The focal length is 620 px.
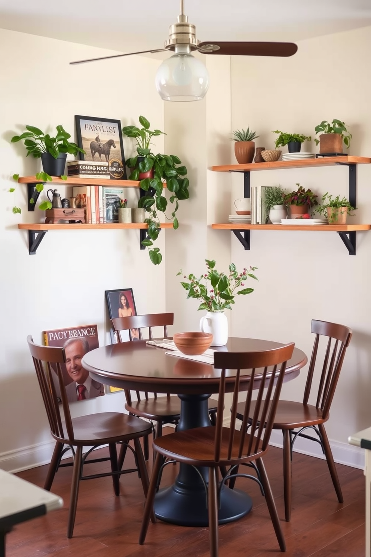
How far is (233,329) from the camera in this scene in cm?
434

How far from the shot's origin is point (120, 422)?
10.3 ft

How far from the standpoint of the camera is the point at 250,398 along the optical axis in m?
2.66

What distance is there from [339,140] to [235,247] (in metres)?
1.09

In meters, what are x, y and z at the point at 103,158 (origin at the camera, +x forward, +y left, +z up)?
(4.01, 0.53, 0.78)

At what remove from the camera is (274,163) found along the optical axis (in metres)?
3.81

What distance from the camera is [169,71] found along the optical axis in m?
2.39

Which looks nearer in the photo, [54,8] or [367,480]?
[367,480]

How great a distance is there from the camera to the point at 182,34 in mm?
2363

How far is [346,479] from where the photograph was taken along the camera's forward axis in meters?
3.53

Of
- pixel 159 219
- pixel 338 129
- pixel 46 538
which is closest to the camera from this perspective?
pixel 46 538

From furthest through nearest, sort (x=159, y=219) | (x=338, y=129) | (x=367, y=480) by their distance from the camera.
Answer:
(x=159, y=219) → (x=338, y=129) → (x=367, y=480)

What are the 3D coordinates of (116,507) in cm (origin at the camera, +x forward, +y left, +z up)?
(320, 36, -118)

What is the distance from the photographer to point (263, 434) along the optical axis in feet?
12.7

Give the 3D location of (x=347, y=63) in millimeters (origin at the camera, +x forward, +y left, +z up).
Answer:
(3617, -949, 1255)

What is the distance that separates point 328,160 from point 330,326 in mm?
939

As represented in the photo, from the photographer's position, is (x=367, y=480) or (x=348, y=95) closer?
(x=367, y=480)

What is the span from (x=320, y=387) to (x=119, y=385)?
46.8 inches

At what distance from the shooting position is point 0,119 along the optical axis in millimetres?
3537

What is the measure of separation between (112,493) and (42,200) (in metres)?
1.75

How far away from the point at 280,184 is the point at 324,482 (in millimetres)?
1847

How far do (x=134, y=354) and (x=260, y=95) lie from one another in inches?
77.1

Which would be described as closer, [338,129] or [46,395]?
[46,395]
